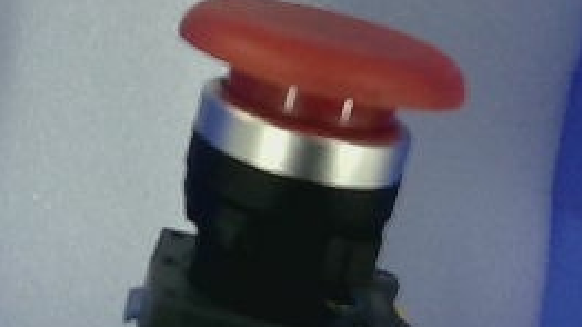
Give an estimate of the overall length of the red-capped button near column 309, row 67. No need to be exact.
=> 4 cm.
